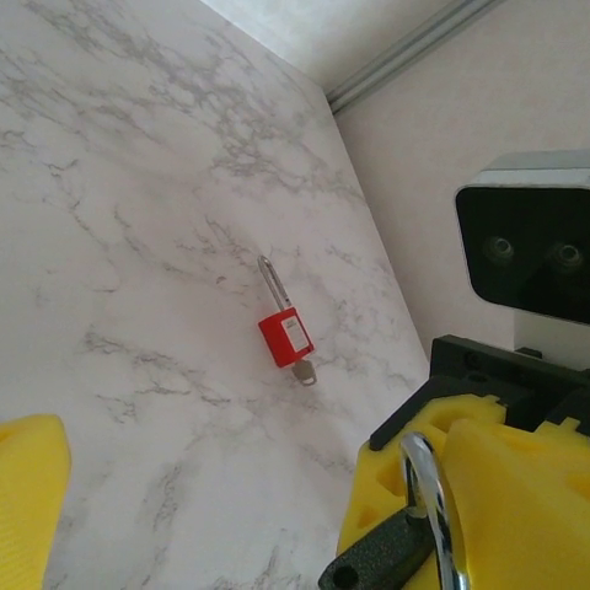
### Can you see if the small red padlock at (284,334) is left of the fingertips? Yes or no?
no

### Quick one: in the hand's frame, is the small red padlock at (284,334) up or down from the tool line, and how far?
down: 16.8 cm

